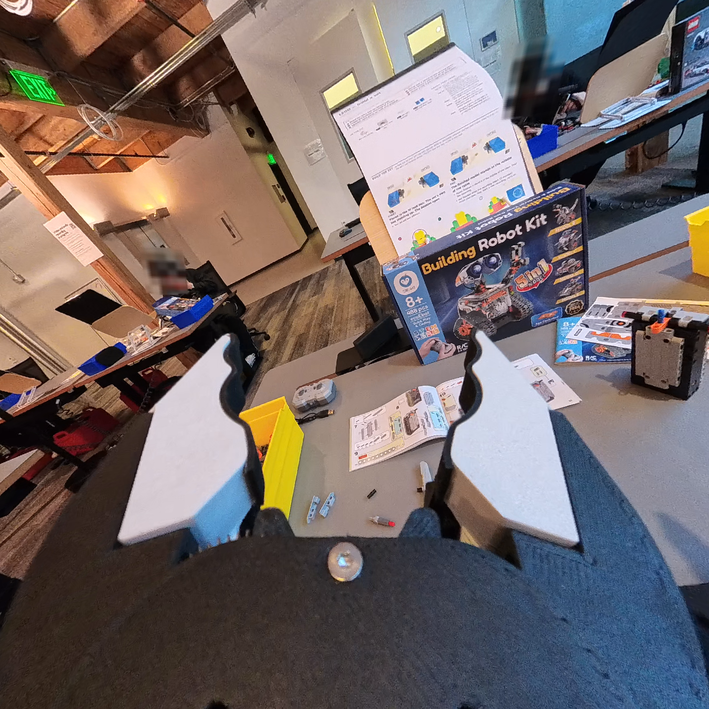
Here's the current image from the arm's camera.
> Compare the depth of the spot at (x=479, y=188) and the spot at (x=28, y=143); which is closer to the camera? Return JSON.
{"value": "spot at (x=479, y=188)"}
> Compare the depth of the spot at (x=79, y=77) and the spot at (x=132, y=110); which is closer to the camera? Return JSON.
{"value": "spot at (x=79, y=77)"}
> Report the depth value at the spot at (x=249, y=384). Give it in meters. A rough figure will do. Return JSON.
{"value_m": 2.7}
> what is distance of the spot at (x=11, y=513) to the camera
Give it in meters. A rough figure will do. Return JSON.
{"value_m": 2.8}
> From this vantage point, how far off is the spot at (x=231, y=318) in meters? A rough figure will do. Return JSON.
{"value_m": 2.9}
